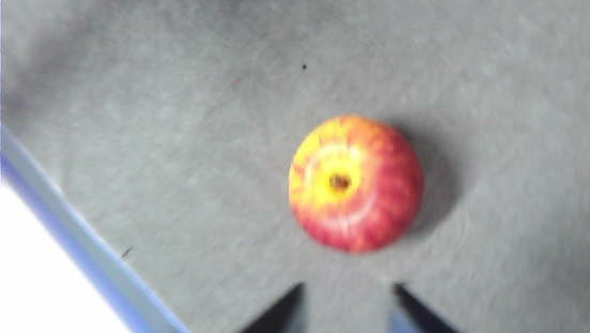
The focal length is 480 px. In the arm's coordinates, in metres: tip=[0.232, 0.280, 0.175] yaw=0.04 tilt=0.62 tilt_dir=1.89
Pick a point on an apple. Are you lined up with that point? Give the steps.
Apple: at (355, 184)
Where the gripper would land if lowered straight down: (399, 301)
Gap right in the image ≈ -0.017 m
Gap up in the image ≈ 0.059 m
Image right, in the arm's axes = (cos(yaw), sin(yaw)) = (cos(0.04), sin(0.04)) = (0.999, 0.040)
Image up, in the arm's axes = (-sin(yaw), cos(yaw)) = (-0.040, 0.999)
Move = gap right × image right + gap up × image up = -0.017 × (0.999, 0.040) + 0.059 × (-0.040, 0.999) = (-0.019, 0.058) m
Target = tip + move = (0.232, 0.280) + (-0.019, 0.058) = (0.213, 0.338) m
Distance to move = √((-0.019)² + 0.058²) = 0.061 m
Lined up (within 0.02 m)? 0.061 ≥ 0.02, so no
